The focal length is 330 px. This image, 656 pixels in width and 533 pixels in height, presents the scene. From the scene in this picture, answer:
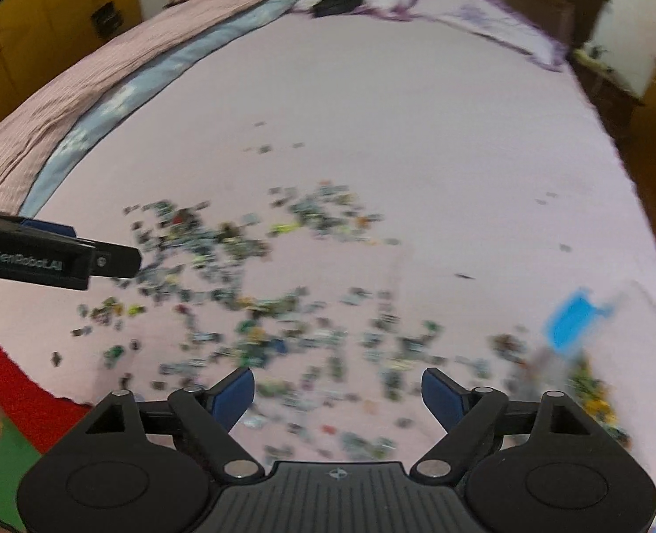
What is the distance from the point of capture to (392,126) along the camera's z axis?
0.553 m

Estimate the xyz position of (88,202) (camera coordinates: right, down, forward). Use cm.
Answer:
(-43.4, -12.6, 47.1)

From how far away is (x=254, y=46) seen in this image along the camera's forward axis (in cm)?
83.5

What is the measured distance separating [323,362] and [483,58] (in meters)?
1.094

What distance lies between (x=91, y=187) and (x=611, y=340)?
3.018 feet

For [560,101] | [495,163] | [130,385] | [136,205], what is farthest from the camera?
[560,101]

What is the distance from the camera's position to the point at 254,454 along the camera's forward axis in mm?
276

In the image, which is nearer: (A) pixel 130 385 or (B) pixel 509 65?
(A) pixel 130 385

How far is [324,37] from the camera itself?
858 millimetres

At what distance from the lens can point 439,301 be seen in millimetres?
368

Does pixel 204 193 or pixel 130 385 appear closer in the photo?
pixel 130 385

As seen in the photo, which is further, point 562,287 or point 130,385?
point 562,287

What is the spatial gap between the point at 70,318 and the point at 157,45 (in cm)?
76.4

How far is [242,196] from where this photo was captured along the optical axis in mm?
452

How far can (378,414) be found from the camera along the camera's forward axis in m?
0.300

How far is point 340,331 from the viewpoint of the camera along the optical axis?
34.7 cm

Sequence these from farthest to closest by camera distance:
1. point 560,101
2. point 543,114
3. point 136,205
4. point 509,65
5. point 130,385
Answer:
point 509,65, point 560,101, point 543,114, point 136,205, point 130,385

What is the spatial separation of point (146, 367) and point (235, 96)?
1.894 feet

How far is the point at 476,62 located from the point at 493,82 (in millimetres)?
147

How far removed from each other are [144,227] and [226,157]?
176 mm

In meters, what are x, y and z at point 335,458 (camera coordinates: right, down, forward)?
(0.006, 0.183, 0.276)

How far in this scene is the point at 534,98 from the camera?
71.5cm

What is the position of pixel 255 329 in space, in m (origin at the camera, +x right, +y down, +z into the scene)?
(-0.079, 0.068, 0.347)
